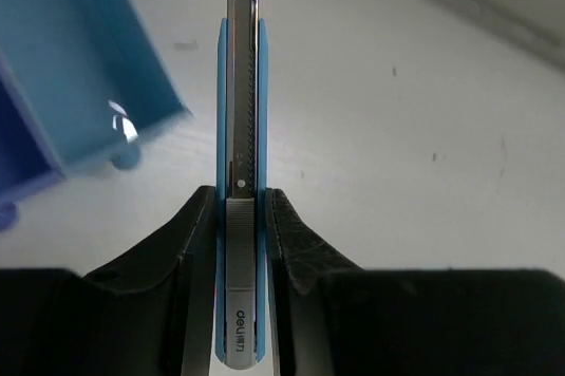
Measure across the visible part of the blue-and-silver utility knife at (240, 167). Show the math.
True span ~ 1.5 cm
Endpoints: (218, 167), (265, 168)
Span in pixels = sqrt((265 - 218)**2 + (168 - 167)**2) = 47 px
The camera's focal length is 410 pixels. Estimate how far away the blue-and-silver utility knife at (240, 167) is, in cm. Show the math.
Distance = focal length * true span / span in pixels = 410 * 1.5 / 47 = 13.1 cm
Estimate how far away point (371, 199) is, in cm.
36.7
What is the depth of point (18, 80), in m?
0.260
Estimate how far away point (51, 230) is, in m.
0.263
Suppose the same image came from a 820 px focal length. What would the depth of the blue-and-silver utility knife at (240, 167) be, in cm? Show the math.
Distance = focal length * true span / span in pixels = 820 * 1.5 / 47 = 26.2 cm
